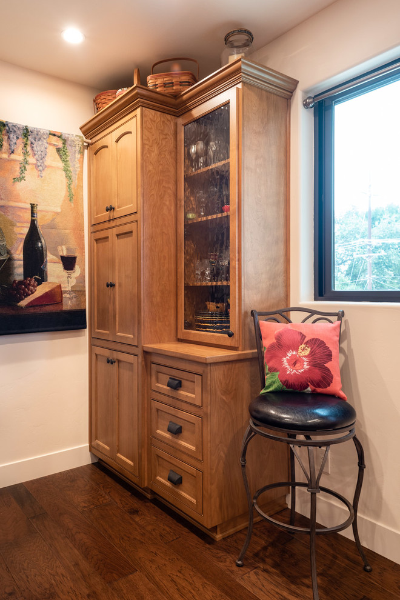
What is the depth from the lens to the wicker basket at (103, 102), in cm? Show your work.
Edges: (94, 107), (117, 90)
Real size across the line of sight ≈ 18.4 cm
Size in the image = sqrt((117 - 94)^2 + (107 - 90)^2) = 29 px
Focal length ≈ 420 px
Depth = focal length * real size / size in the image = 420 * 18.4 / 29 = 266.5 cm
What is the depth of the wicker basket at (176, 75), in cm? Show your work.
Edges: (146, 77), (198, 77)
Real size across the line of sight ≈ 29.3 cm
Size in the image = 198 - 146 = 52 px
Depth = focal length * real size / size in the image = 420 * 29.3 / 52 = 236.7 cm
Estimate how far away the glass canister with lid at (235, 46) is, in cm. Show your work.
Edges: (233, 30), (233, 60)
Real size across the line of sight ≈ 16.3 cm
Size in the image = 60 - 30 = 30 px
Depth = focal length * real size / size in the image = 420 * 16.3 / 30 = 228.2 cm
